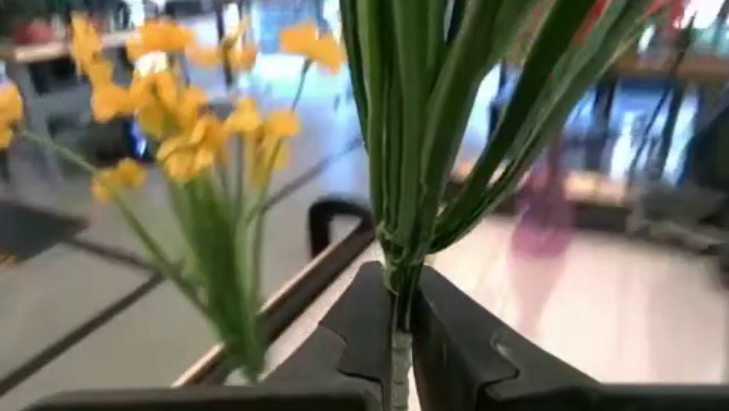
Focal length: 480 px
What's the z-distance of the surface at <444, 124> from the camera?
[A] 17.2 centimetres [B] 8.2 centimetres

B

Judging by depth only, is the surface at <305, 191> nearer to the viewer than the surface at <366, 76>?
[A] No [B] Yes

A

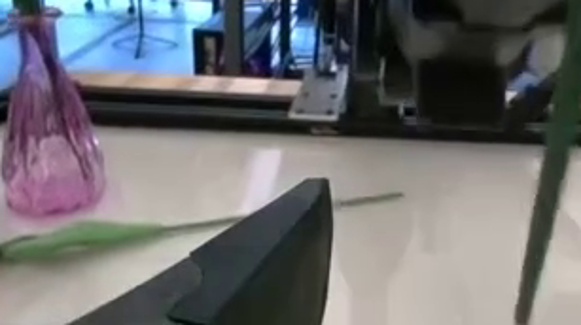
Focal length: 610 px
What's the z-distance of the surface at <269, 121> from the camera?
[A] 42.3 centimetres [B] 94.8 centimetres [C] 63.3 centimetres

C

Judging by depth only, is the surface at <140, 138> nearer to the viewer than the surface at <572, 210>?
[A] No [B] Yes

A

